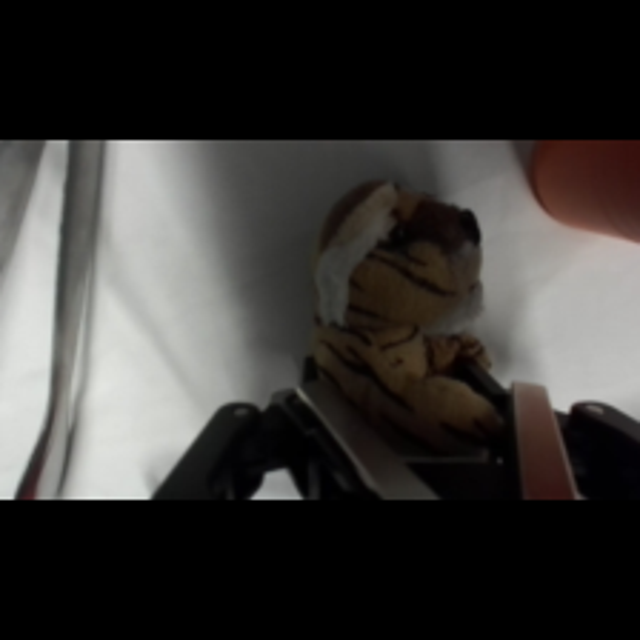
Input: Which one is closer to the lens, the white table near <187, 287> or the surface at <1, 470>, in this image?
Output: white table near <187, 287>
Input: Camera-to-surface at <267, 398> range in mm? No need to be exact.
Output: 175
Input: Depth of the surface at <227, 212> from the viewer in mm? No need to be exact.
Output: 152
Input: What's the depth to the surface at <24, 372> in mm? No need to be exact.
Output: 172
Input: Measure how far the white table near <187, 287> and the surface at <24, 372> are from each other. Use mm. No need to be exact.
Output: 96
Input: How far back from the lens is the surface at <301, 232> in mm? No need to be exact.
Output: 154
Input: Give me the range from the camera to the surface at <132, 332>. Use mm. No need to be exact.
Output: 166
